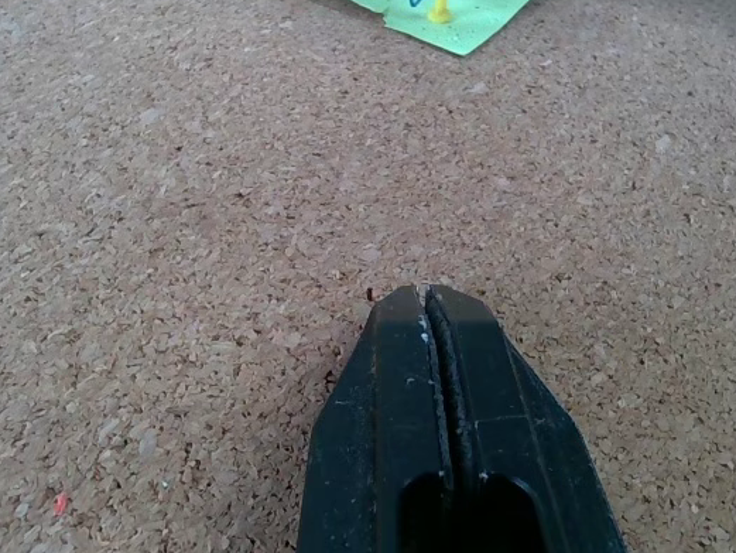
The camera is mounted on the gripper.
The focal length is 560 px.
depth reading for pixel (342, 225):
121 mm.
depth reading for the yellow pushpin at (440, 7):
174 mm.
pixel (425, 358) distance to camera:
75 mm.
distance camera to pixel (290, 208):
123 mm.
